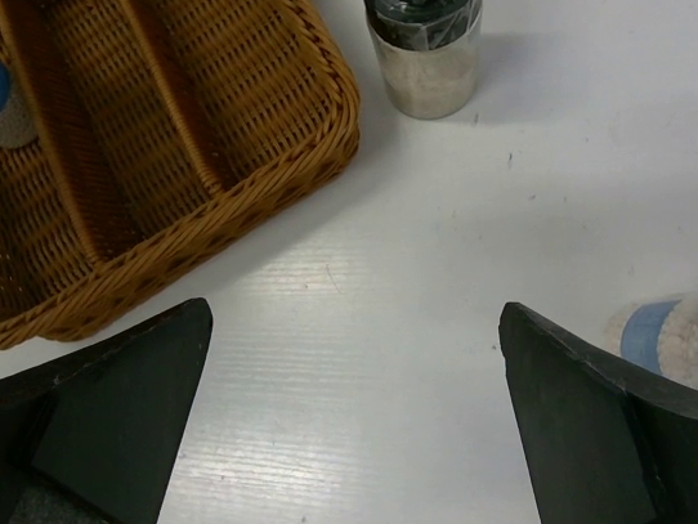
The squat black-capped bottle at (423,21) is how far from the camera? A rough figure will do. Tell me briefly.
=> The camera is 24 cm from the squat black-capped bottle at (423,21).
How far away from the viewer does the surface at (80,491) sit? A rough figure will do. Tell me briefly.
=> Its depth is about 9 cm.
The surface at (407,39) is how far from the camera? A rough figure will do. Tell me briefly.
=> Depth: 25 cm.
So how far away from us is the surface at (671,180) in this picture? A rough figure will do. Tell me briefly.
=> Approximately 30 cm.
